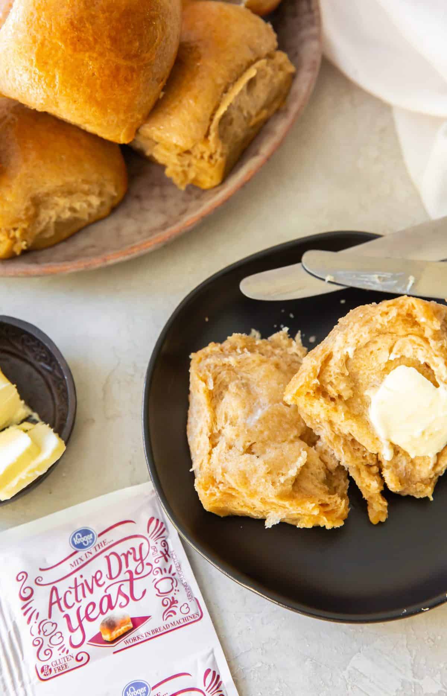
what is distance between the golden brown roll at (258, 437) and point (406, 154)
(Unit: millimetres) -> 166 millimetres
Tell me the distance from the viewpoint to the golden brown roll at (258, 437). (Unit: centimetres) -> 34.0 centimetres
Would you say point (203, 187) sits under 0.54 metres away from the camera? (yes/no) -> yes
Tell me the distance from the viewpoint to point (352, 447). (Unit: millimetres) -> 343 millimetres
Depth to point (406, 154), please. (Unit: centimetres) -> 42.3 centimetres
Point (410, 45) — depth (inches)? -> 16.2 inches
